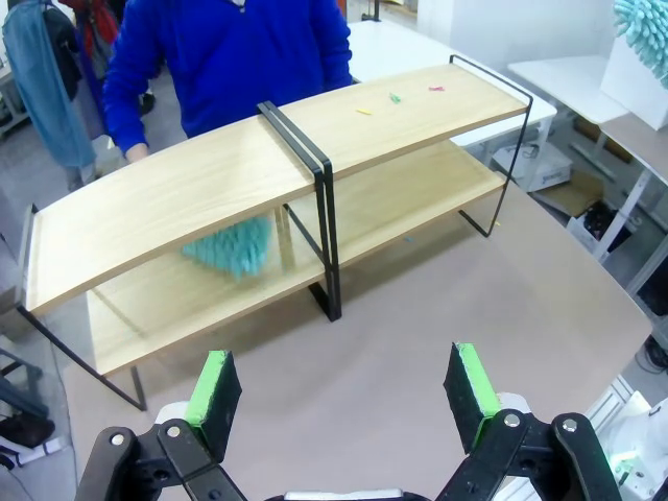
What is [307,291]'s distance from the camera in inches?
29.93

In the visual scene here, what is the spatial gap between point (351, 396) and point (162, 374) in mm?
359

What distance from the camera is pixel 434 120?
1.730ft

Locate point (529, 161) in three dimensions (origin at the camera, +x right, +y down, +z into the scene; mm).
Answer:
(1118, -544, 1928)

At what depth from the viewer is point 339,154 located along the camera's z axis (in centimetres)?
47.7

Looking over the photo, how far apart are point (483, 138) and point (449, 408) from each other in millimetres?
870

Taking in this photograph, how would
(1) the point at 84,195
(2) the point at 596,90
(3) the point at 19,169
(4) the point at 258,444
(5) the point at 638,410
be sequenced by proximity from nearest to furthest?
(1) the point at 84,195 → (4) the point at 258,444 → (5) the point at 638,410 → (2) the point at 596,90 → (3) the point at 19,169

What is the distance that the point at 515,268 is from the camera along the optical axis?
2.529 ft

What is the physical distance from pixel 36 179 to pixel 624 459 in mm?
4088

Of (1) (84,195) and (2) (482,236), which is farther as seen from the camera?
(2) (482,236)

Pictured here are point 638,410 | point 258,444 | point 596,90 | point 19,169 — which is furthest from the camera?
point 19,169

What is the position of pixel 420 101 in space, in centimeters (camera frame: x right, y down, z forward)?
(13.8, -24.8, 56.4)

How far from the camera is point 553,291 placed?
730mm

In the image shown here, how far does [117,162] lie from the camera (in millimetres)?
2525

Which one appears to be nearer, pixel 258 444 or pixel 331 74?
pixel 258 444

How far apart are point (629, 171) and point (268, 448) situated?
321.8 centimetres

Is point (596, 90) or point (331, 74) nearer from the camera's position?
point (331, 74)

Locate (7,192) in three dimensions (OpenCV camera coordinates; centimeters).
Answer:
(-306.6, -59.9, 257.5)

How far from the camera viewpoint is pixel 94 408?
23.48 inches

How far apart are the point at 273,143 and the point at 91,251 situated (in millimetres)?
278

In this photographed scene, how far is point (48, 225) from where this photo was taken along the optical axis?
429 mm

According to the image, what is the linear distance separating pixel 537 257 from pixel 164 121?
9.472ft

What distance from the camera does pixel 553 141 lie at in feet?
8.218
